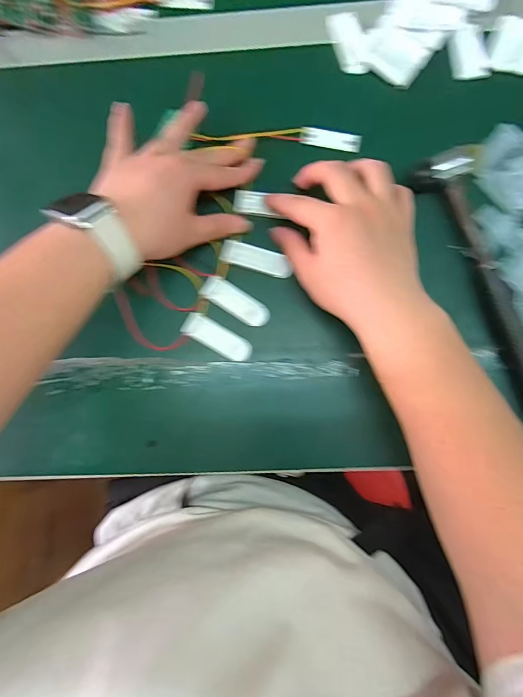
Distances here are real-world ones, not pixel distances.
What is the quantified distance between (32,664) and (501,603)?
27.1 centimetres

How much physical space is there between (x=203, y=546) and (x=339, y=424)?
0.482ft

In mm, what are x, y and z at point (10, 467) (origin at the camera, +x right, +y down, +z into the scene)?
(-214, 101, 321)

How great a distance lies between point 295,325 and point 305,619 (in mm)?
219

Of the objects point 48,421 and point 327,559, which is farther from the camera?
point 48,421

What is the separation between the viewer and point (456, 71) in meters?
0.358

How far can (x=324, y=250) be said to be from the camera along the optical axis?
0.954 feet

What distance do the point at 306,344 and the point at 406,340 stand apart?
97 millimetres

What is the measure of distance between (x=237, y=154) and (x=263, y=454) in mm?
270

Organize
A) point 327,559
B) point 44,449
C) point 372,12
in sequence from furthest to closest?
point 372,12, point 44,449, point 327,559

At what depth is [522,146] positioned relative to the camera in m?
0.344

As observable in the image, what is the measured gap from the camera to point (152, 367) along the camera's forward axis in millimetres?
340

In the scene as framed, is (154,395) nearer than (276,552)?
No

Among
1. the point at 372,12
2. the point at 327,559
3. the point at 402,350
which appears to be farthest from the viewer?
the point at 372,12

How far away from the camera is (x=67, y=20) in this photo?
36.3 centimetres

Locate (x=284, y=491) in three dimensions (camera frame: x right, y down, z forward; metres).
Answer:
(0.023, 0.144, 0.386)

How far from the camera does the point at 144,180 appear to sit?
10.91 inches

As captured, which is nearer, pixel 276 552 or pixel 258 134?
pixel 276 552

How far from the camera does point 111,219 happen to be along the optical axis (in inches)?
10.33

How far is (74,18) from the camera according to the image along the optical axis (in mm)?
366

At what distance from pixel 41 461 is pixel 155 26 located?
42.1 cm

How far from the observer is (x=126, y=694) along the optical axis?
164 millimetres

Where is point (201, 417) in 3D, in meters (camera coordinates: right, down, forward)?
(-0.053, 0.061, 0.336)
